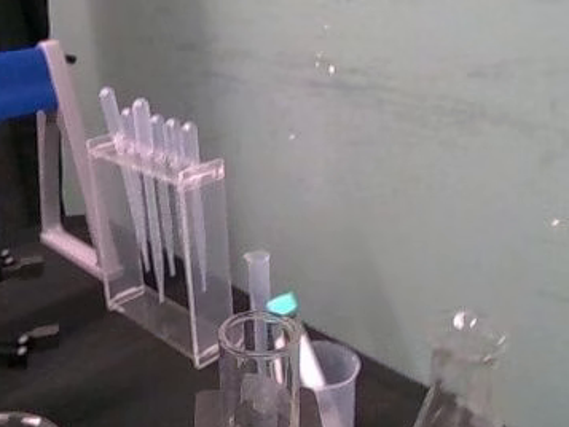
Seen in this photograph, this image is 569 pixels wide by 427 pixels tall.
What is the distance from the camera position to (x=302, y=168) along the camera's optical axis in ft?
3.168

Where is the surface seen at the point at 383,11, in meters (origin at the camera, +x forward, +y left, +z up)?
(0.779, -0.120, 0.249)

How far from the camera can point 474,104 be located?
0.733 meters

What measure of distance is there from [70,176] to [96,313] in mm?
283

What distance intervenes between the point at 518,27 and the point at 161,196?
0.409 metres

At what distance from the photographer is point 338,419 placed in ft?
1.550

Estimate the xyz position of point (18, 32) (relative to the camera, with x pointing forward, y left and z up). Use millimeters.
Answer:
(928, 414, 282)

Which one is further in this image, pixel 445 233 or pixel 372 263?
pixel 372 263

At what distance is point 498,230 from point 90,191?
1.566 ft

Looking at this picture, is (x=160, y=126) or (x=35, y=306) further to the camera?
(x=35, y=306)

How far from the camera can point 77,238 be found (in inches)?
32.97

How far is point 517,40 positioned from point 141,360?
50.4 cm

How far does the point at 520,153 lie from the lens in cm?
71.3

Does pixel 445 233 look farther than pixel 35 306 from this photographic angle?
Yes

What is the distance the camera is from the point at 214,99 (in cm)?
107.5

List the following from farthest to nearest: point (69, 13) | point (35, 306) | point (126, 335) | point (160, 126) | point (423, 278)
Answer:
1. point (69, 13)
2. point (423, 278)
3. point (35, 306)
4. point (126, 335)
5. point (160, 126)

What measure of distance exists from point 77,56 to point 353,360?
115.1cm

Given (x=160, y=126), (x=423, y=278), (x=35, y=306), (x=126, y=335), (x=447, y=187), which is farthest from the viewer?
(x=423, y=278)

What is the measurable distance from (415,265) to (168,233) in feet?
1.284

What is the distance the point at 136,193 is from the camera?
63.0 cm

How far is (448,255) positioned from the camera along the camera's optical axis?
32.36 inches

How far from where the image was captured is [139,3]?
1152mm

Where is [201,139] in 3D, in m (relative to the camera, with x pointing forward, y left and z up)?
(1.131, 0.152, 0.135)
